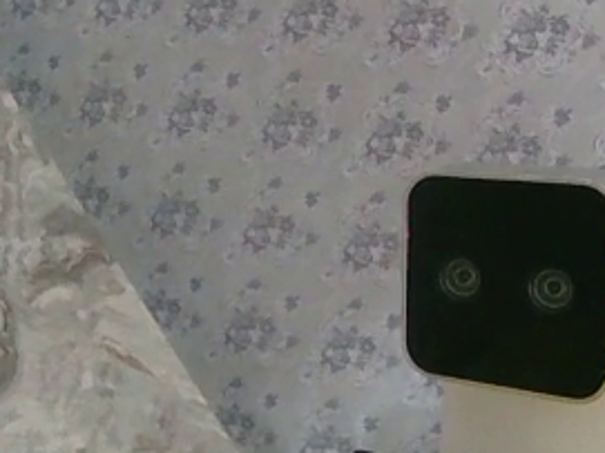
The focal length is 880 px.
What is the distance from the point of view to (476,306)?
0.175 meters

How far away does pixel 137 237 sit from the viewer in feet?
2.512

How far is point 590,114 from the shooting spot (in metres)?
0.612

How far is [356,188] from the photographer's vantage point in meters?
0.685

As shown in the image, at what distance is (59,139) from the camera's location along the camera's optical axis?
30.77 inches

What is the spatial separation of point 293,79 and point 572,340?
1.792ft

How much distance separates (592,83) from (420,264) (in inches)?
18.77

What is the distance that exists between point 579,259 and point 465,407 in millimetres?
50

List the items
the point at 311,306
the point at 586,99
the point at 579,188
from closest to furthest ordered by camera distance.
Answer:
the point at 579,188 → the point at 586,99 → the point at 311,306

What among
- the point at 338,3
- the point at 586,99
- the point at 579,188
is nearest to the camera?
the point at 579,188

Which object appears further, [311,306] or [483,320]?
[311,306]

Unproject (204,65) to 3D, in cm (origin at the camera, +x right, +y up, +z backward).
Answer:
(-8.0, 13.2, -71.9)

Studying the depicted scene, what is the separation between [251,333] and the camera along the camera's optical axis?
738 millimetres

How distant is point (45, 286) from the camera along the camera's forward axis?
0.622 meters

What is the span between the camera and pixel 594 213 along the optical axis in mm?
161

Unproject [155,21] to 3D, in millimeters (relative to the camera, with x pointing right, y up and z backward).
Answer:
(-122, 172, -729)

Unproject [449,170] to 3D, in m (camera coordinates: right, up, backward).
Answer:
(0.030, 0.012, -0.179)

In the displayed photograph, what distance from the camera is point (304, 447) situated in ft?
2.407

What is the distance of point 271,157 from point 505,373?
21.44 inches

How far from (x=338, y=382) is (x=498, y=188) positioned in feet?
1.839

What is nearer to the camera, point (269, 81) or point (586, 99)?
point (586, 99)

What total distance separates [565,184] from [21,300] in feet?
1.626
